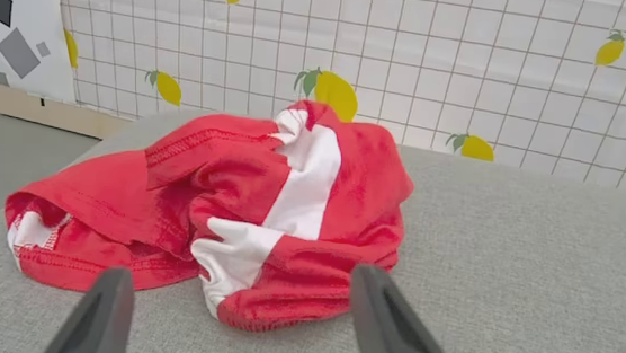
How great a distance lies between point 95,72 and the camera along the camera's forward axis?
1157 mm

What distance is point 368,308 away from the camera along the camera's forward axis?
0.319ft

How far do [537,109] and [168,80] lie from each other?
67.1 cm

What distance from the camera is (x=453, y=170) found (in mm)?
464

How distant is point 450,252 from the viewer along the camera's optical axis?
1.158ft

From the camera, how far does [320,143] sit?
29.7 centimetres

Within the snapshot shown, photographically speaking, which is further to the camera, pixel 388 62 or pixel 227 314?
pixel 388 62

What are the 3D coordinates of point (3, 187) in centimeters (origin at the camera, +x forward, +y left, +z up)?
(104.2, 62.6, -1.6)

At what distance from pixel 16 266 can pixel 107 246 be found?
5.7 cm

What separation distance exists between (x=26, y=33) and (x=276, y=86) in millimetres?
581

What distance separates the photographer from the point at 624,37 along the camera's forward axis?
0.89m

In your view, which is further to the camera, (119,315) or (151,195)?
(151,195)

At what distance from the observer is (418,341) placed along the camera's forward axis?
0.293 feet

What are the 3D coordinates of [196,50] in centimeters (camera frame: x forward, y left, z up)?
(107.2, 22.5, 24.4)

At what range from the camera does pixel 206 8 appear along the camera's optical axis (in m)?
1.03

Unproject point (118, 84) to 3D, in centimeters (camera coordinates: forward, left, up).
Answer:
(115.5, 41.3, 20.1)

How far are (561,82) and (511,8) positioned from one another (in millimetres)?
140

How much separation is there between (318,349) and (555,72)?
795mm

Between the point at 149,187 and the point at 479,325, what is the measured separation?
194mm

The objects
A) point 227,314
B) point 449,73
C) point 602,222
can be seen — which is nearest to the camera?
point 227,314

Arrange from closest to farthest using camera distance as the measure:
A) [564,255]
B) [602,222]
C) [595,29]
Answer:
[564,255] < [602,222] < [595,29]

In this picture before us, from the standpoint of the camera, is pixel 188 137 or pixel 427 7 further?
pixel 427 7

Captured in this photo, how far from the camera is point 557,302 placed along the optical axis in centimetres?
32.0
